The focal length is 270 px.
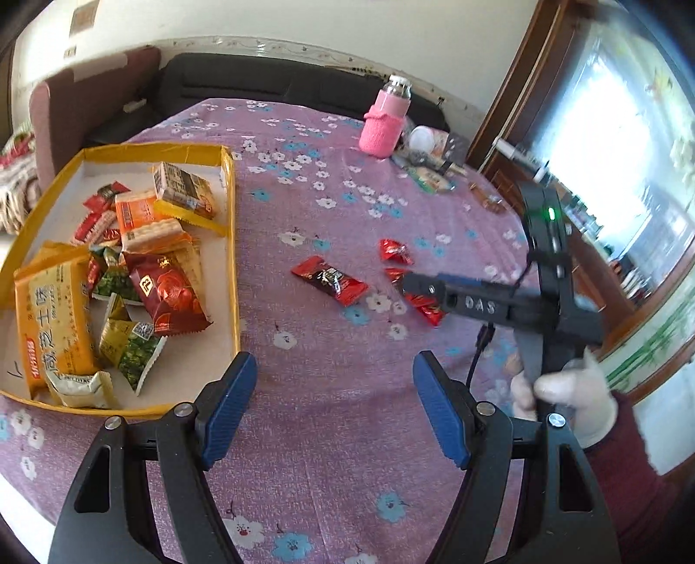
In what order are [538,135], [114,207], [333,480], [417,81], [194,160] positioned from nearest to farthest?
[333,480]
[114,207]
[194,160]
[538,135]
[417,81]

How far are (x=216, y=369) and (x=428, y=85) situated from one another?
1972 millimetres

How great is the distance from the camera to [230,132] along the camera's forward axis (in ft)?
1.390

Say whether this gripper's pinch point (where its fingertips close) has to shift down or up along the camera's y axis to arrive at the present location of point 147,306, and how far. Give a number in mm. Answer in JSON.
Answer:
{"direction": "up", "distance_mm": 21}

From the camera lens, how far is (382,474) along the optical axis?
147 millimetres

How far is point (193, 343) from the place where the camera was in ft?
0.548

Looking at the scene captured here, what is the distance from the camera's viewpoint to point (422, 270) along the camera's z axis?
0.311m

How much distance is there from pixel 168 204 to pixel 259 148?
9.38 inches

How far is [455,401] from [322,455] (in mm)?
114

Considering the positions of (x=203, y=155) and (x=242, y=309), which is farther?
(x=203, y=155)

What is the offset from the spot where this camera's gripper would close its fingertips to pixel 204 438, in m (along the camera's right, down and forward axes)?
(-0.037, 0.010, -0.069)

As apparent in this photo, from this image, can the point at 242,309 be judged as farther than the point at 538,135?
No

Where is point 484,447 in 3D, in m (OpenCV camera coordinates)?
(0.039, 0.042, 0.052)

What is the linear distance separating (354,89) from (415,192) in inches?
49.09

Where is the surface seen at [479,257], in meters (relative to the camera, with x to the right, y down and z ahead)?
(0.231, -0.043, 0.382)

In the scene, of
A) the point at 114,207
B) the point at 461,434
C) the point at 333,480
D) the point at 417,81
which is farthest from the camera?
the point at 417,81

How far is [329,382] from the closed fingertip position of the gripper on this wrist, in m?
0.068

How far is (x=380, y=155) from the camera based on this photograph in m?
0.520

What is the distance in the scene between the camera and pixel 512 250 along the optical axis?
43.5 centimetres

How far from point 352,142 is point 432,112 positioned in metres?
1.222

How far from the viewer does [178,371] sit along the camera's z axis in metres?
0.151

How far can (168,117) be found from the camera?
1095mm

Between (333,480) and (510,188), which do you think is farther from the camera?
(510,188)

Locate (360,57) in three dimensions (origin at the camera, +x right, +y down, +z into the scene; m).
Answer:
(0.165, -1.429, 1.222)

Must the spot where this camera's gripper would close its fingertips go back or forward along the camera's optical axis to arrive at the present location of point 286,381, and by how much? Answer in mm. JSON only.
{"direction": "forward", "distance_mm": 47}

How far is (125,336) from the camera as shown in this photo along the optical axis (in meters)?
0.123

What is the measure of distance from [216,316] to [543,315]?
22.5cm
